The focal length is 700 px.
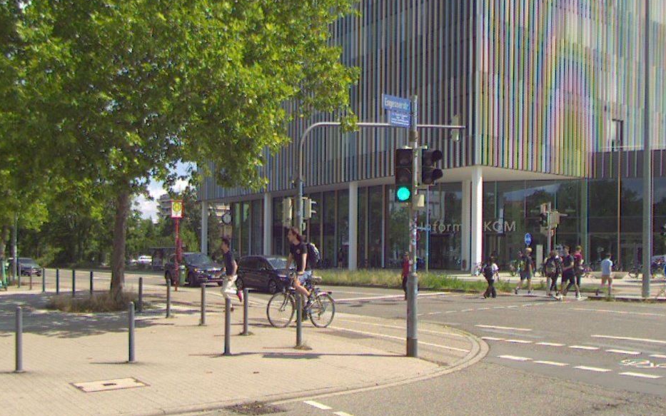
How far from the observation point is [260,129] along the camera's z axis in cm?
1437

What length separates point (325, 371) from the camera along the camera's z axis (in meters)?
9.34

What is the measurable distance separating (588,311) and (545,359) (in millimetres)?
8901

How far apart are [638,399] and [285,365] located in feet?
13.8

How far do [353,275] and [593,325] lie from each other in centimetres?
2020

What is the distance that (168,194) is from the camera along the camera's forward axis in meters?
25.7

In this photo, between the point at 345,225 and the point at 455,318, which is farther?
the point at 345,225

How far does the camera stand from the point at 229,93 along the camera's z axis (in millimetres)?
13872

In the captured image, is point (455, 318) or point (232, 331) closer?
point (232, 331)

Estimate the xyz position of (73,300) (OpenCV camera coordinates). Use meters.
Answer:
(-6.53, 2.22, 17.01)

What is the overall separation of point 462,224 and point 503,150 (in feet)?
34.1

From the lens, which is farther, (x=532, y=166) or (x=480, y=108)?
(x=532, y=166)

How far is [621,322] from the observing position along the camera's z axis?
53.1ft

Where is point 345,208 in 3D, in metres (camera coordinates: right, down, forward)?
(1.03, 0.03, 66.63)

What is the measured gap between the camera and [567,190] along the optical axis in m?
64.2

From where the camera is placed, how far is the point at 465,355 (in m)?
10.8

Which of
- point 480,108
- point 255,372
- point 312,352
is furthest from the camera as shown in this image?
point 480,108

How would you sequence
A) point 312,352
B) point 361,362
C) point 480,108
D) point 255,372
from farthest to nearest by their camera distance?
point 480,108 > point 312,352 > point 361,362 > point 255,372

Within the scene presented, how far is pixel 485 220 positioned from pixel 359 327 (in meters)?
53.5

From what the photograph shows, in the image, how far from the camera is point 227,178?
1446cm

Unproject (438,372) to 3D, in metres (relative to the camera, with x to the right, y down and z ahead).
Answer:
(1.38, 2.08, 9.34)

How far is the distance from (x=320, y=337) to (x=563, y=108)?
54618 mm

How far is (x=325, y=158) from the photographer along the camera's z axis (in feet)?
225
